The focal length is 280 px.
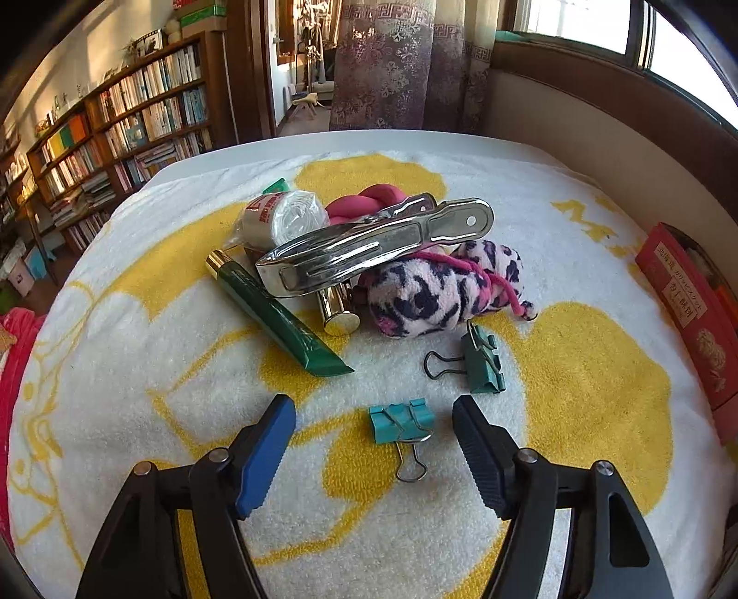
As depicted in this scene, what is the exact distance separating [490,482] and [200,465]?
0.09m

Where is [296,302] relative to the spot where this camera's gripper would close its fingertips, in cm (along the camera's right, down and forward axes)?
(-4.4, -4.7, 2.9)

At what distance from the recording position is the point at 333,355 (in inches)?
5.04

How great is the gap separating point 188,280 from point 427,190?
0.23 meters

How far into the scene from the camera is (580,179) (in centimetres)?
34.3

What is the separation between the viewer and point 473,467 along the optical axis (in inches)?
3.41

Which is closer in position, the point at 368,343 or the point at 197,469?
the point at 197,469

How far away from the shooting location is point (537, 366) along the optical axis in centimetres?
13.7

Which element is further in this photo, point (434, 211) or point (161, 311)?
point (161, 311)

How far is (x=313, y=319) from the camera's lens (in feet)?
0.50

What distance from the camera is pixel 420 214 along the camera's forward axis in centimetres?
12.4

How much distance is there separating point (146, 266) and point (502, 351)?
10.78 inches

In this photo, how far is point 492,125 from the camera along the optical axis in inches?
26.38

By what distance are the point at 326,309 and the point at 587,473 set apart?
13.2cm

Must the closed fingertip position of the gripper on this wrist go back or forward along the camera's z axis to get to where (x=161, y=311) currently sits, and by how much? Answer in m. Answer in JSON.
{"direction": "forward", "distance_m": 0.022}

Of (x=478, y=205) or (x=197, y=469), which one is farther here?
(x=478, y=205)

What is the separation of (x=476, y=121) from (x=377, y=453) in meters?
0.97

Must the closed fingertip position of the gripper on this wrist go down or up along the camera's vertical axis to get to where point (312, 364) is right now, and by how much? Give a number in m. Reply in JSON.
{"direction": "up", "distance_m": 0.018}

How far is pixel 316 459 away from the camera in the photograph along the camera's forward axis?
0.11m

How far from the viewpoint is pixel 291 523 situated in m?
0.09

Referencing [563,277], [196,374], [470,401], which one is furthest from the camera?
[563,277]

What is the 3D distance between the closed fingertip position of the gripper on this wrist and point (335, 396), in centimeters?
1.8

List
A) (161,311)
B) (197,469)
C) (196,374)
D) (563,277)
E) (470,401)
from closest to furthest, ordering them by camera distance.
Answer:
(197,469) → (470,401) → (196,374) → (161,311) → (563,277)

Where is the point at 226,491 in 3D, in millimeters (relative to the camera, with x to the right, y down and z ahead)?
(-40, 46, 60)

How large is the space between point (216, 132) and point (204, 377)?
5.076ft

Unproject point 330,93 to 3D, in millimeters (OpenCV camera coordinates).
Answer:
(-577, -3077, 2823)

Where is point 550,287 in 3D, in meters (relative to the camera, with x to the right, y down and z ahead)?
(0.128, -0.027, 0.176)
